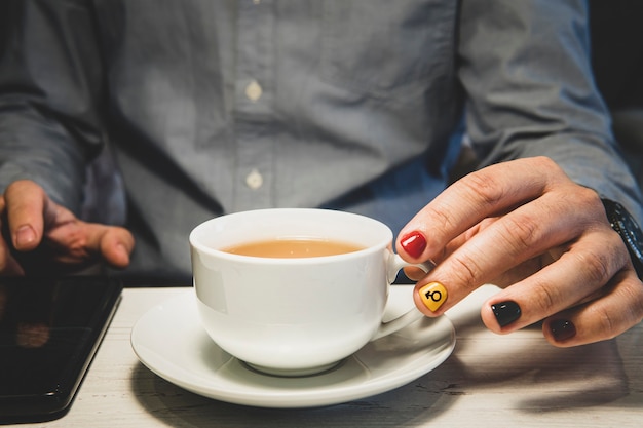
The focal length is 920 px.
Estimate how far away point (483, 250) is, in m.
0.449
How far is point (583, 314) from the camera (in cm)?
46.3
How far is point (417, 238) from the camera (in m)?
0.444
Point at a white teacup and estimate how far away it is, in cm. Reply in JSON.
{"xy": [295, 288], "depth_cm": 41.2}
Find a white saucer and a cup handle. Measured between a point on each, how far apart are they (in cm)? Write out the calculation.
White saucer: at (242, 385), depth ≈ 42.8 cm
Cup handle: at (409, 313), depth ≈ 46.6 cm
Gap in the image plane ≈ 8.6 cm
Depth gap = 46.6 − 42.8 = 3.8 cm
Straight-line distance = √(gap in the image plane² + depth gap²) = √(8.6² + 3.8²) = 9.4 cm
